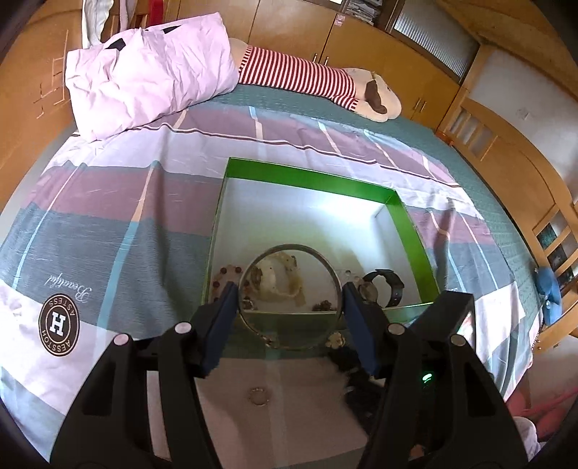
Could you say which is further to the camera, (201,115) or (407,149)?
(407,149)

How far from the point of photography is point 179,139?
1.324ft

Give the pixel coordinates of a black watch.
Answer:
[388,285]

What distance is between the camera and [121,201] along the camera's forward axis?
27.3 centimetres

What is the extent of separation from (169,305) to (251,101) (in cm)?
66.4

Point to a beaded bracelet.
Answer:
(224, 276)

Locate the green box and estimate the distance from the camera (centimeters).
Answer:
(311, 180), 32.2 centimeters

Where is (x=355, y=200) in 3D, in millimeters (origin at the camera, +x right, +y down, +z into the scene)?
(111, -49, 359)

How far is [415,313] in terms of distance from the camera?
228 millimetres

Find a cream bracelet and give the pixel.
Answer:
[278,278]

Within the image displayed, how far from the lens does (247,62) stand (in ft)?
2.238

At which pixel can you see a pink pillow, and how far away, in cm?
(152, 72), 34.9 cm

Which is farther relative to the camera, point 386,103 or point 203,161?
point 386,103

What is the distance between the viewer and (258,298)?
0.238 m

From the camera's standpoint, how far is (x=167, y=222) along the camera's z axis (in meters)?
0.278

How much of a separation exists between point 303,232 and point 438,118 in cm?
162.5

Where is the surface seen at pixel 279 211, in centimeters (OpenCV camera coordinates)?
(-1.5, -3.0, 34.5)

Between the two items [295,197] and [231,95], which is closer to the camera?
[295,197]

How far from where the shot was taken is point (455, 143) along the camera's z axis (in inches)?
46.42

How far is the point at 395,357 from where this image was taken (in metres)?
0.063

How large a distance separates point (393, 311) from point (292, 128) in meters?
0.508

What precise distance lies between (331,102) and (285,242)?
805 millimetres

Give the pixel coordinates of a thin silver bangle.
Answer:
[289,246]
